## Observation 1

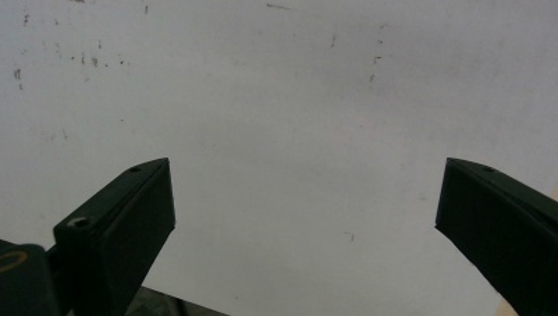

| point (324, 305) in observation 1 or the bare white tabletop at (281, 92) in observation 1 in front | the bare white tabletop at (281, 92) in observation 1 |
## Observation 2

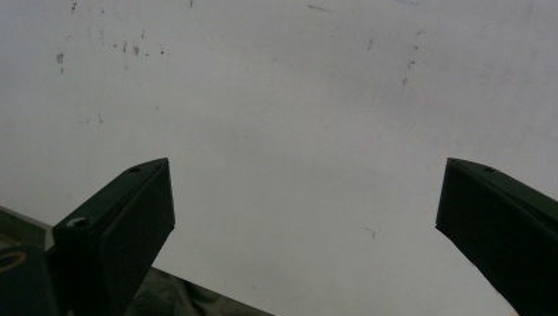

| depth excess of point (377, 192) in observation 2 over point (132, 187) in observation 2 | 13.3 cm |
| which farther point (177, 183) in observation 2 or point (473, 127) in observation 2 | point (177, 183) in observation 2 |
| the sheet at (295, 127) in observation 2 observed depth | 21.3 cm |
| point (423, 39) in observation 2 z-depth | 18.2 cm |
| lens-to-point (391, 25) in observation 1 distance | 17.1 cm |
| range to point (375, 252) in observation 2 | 22.1 cm |
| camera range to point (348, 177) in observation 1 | 20.0 cm |
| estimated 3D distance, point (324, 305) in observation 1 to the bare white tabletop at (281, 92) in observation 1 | 16.1 cm |
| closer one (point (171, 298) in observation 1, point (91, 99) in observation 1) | point (91, 99) in observation 1 |
